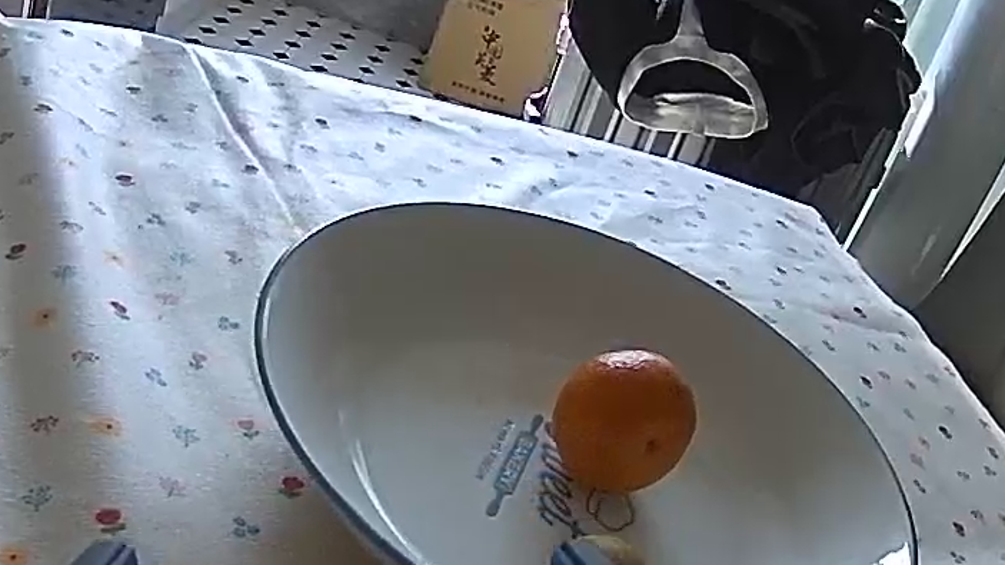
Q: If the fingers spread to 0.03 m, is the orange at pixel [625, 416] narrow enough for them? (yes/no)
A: No
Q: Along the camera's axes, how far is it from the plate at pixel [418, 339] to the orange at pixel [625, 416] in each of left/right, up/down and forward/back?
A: 0.058 m right, then 0.022 m down, then 0.037 m back
